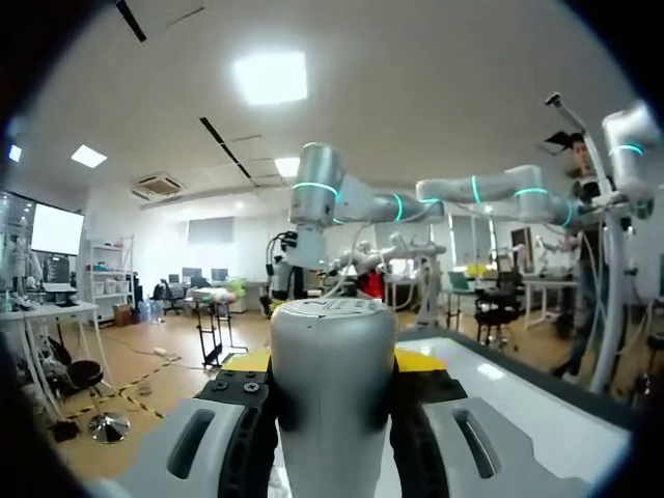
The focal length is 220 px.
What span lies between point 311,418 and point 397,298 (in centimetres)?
489.9

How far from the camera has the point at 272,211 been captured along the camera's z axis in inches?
189.86

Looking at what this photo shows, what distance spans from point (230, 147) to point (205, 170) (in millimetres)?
836

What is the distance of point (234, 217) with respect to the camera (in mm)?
4724

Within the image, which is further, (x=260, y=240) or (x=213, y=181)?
(x=260, y=240)

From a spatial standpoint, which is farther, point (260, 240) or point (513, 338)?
point (260, 240)

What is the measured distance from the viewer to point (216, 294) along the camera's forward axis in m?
1.89

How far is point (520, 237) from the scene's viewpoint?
12.371ft

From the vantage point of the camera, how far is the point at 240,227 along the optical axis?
4.71 metres

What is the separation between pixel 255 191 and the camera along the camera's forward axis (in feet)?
12.59

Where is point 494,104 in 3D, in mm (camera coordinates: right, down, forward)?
(1691, -1644, 1461)

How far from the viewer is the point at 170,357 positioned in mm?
1835

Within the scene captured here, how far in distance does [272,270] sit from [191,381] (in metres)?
1.94

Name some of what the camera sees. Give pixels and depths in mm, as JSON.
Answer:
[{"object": "probe", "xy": [333, 384], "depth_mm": 66}]

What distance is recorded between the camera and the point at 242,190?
378.0cm

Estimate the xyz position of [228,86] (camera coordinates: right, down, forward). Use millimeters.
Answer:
(-981, -1540, 1353)

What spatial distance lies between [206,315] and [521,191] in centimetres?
494.5
